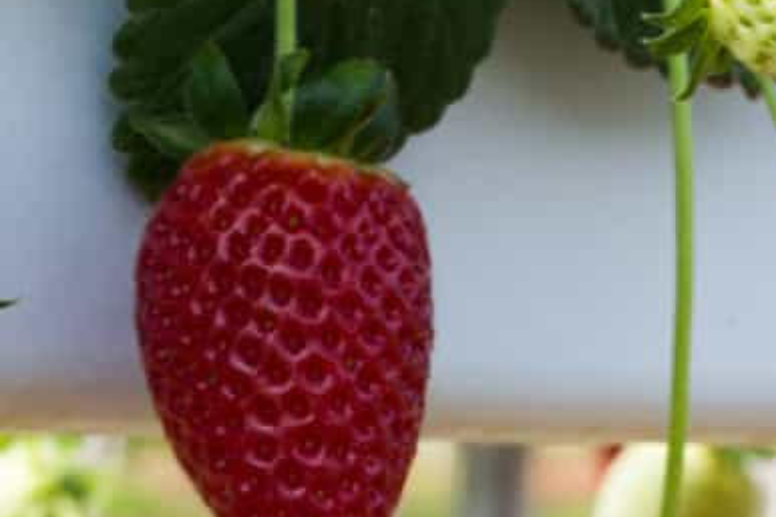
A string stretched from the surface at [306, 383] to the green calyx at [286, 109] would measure 2.9 cm.
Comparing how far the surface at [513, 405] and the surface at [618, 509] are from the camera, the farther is the surface at [618, 509].
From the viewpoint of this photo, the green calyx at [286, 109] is 41.7 cm away.
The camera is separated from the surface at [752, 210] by 45.8 cm.
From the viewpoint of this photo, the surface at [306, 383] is 41.0 cm away.
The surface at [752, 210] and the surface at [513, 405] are 3.6 cm apart.
